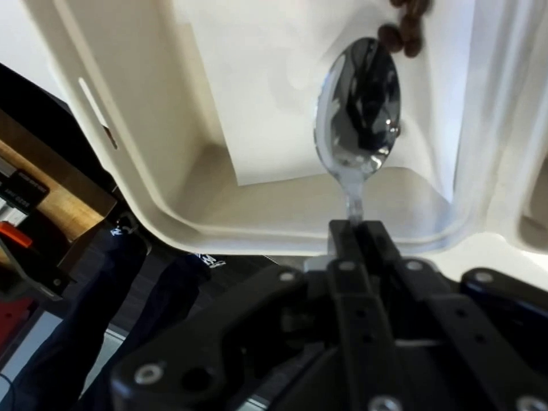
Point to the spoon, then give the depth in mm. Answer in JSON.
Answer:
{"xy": [359, 108], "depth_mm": 157}

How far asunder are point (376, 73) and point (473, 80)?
45 millimetres

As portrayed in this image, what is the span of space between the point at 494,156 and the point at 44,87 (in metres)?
0.23

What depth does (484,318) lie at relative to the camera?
9.5 centimetres

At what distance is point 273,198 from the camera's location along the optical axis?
0.22 m

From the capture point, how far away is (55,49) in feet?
0.52

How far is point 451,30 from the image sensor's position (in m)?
0.16

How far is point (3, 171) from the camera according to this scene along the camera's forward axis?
1.450 ft

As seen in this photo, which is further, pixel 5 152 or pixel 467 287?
pixel 5 152

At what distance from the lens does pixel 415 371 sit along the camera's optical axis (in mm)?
86

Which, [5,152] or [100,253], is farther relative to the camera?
[100,253]

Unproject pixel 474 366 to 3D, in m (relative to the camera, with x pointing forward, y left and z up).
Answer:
(0.078, -0.038, -0.030)

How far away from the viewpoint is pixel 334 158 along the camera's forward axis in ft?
0.54

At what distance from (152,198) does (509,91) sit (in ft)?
0.55

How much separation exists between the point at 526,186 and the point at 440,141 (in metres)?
0.04

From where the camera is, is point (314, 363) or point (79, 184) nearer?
point (314, 363)

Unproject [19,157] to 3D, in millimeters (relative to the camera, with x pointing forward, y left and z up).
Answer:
(443, 266, 50)

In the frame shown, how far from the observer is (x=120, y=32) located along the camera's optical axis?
0.556ft
